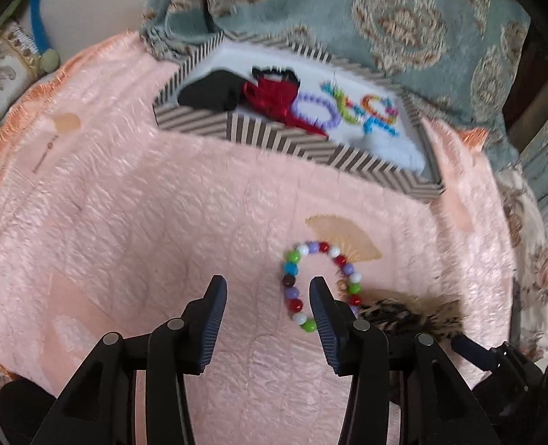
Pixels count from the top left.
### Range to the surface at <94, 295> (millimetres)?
118 millimetres or so.

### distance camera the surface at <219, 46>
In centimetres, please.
Around 27.4 centimetres.

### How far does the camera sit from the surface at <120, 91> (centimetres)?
Close to 21.5 centimetres.

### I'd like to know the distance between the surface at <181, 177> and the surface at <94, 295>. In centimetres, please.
Best guess: 11.9 centimetres.

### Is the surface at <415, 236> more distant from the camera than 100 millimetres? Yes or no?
Yes

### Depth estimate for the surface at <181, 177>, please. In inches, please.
Roughly 7.0 inches from the viewpoint.

